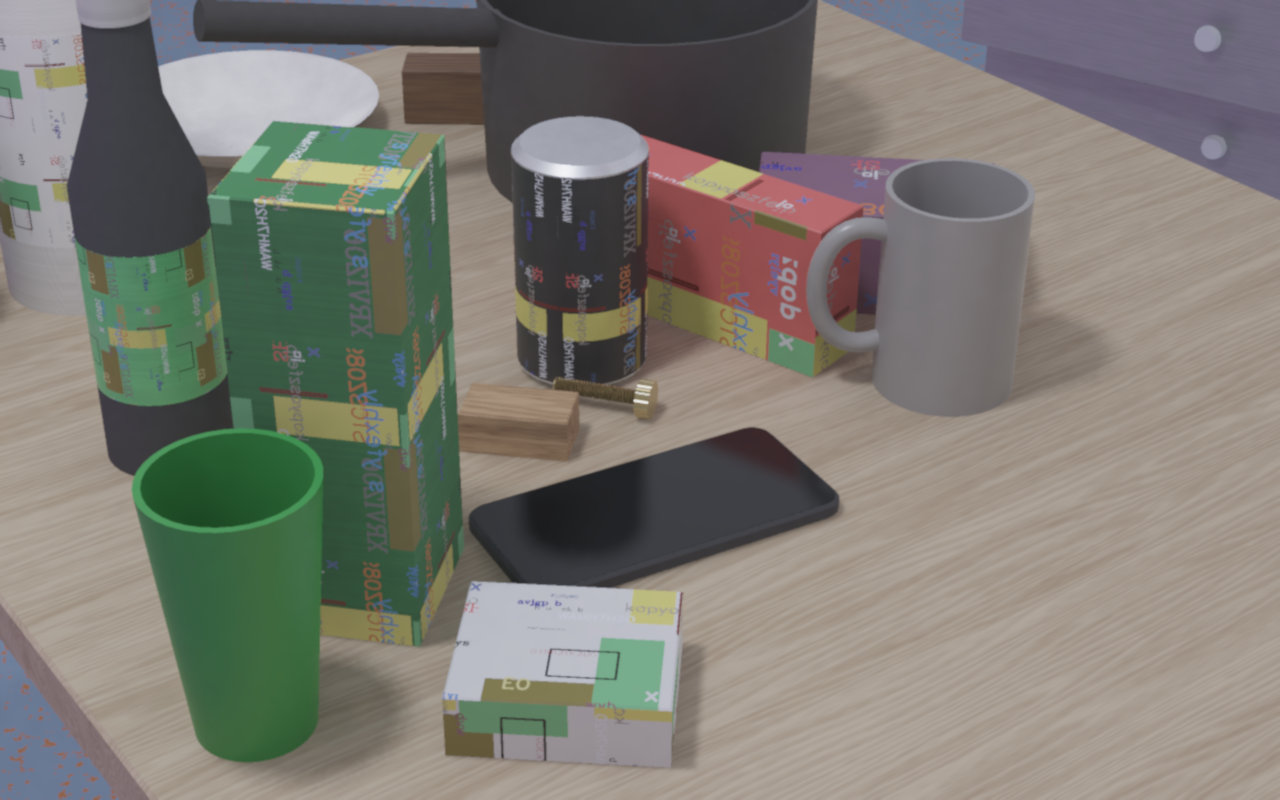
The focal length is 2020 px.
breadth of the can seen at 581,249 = 64 millimetres
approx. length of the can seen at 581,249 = 128 millimetres
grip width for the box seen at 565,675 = 87 millimetres
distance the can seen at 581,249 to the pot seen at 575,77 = 184 millimetres
